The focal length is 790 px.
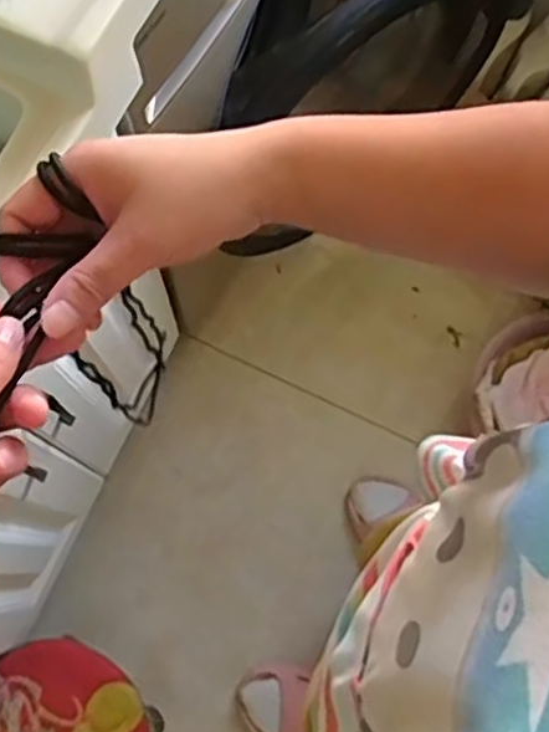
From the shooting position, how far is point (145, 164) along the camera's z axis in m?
0.310

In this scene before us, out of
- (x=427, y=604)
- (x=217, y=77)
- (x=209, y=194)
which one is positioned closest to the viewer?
(x=209, y=194)

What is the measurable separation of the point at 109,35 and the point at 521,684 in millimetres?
443

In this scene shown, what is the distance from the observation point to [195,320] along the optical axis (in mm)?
1421

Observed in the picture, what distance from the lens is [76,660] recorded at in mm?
1142

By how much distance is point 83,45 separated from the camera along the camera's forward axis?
49.8 centimetres

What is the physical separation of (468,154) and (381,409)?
1.101 meters

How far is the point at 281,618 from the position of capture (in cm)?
133.4

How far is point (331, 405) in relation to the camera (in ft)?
4.657

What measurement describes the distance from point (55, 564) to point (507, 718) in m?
0.955

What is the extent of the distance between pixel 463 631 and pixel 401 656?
0.060 meters

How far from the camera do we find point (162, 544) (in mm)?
1339

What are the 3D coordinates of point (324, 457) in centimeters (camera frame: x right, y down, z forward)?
(8.0, 14.0, 140.1)

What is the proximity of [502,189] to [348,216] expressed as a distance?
6.4 cm

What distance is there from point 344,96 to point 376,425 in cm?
59.1

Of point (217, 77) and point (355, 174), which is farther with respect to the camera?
point (217, 77)

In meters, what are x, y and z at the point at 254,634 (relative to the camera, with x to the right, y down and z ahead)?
(-0.037, 0.388, 1.319)

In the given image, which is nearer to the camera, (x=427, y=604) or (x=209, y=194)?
(x=209, y=194)

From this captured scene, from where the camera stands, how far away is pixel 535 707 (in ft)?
0.838

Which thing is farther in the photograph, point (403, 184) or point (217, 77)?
point (217, 77)

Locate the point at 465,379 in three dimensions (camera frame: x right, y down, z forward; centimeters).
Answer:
(31.6, 1.0, 139.7)

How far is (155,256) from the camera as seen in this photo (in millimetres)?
313

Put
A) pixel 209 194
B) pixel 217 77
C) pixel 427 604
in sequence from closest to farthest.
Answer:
pixel 209 194 < pixel 427 604 < pixel 217 77
